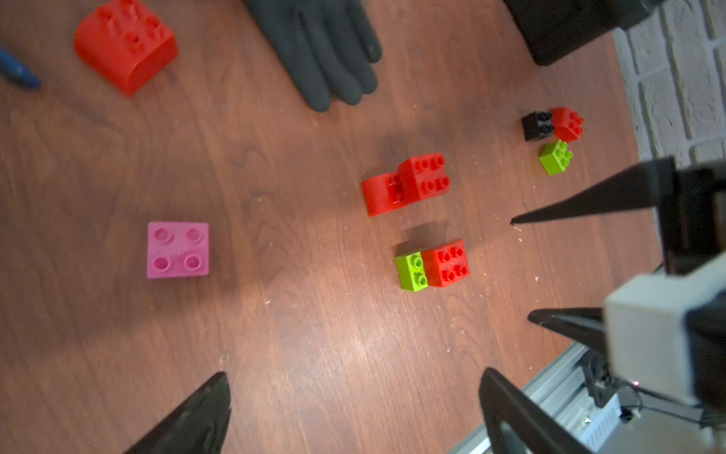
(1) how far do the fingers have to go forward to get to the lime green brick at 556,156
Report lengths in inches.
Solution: ~11.8 in
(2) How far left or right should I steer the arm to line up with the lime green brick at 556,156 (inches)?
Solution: 11.0 in to the right
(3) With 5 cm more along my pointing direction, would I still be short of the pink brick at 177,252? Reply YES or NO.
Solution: YES
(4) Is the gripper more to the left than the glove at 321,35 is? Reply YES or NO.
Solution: NO
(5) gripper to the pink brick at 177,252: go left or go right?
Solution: left
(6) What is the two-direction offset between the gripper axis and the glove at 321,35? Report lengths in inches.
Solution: 1.1 in to the left, 5.0 in up
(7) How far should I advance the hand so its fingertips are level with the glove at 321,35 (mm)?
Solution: ~188 mm
